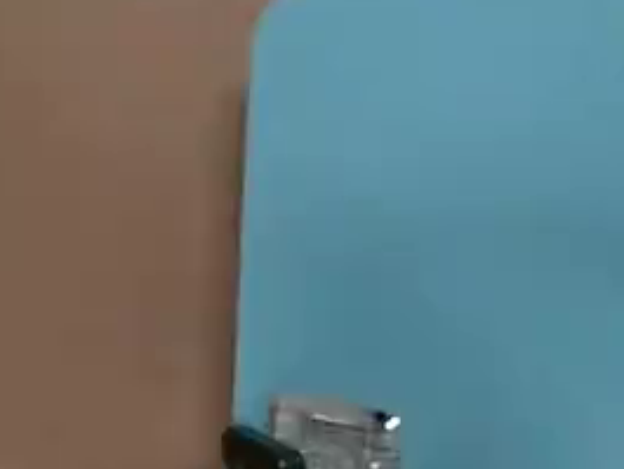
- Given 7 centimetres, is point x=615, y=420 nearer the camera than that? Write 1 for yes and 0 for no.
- 0
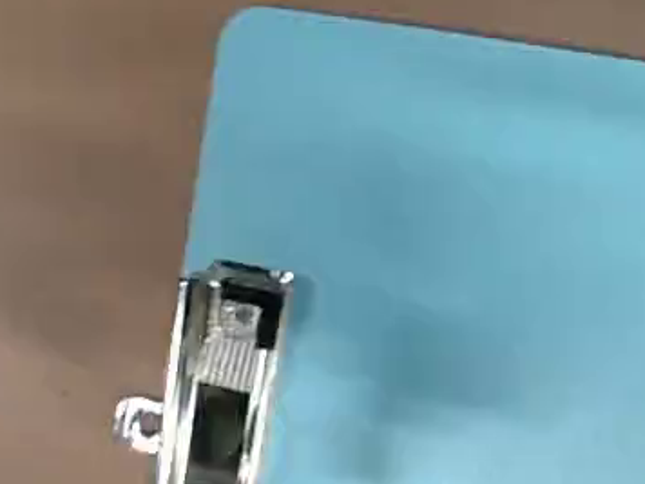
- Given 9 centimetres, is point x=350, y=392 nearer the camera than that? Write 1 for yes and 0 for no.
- 0
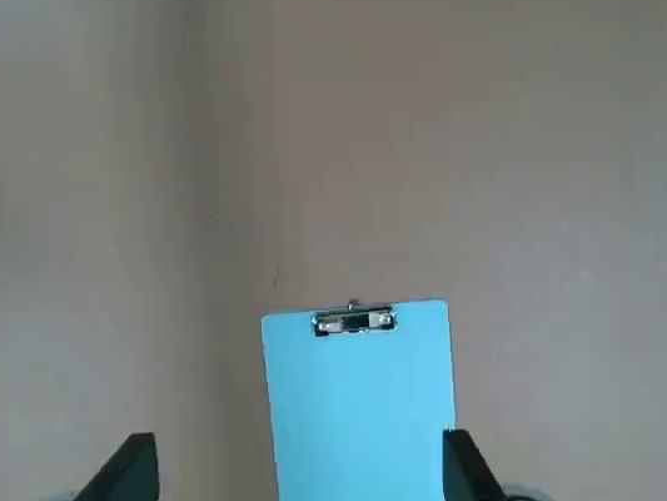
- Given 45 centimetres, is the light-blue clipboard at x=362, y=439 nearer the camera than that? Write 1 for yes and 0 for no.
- 0
